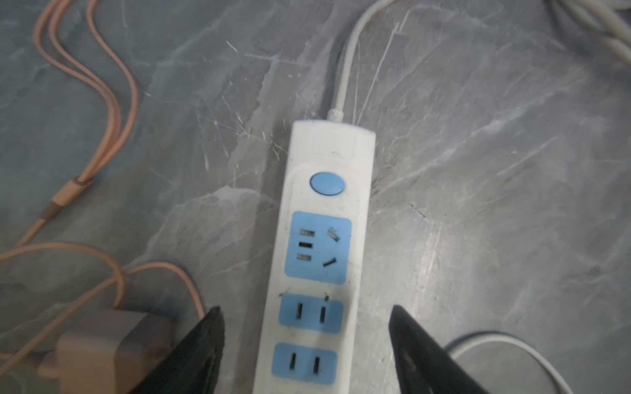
The dusty pink plug near (102, 344) — how much sideways and how much up or down to line up, in m? Count left and down as positive.
[+0.107, +0.029]
How far to the left or right of where the gripper is pointing is the power strip near (320, 269), in m? Positive means left.
-0.006
Work out how far the power strip near (320, 269) is from the camera's viewpoint. (Unit: m)
0.123
Approach-axis distance from fingertips to the dusty pink plug near (102, 344), please. (Unit: m)
0.007
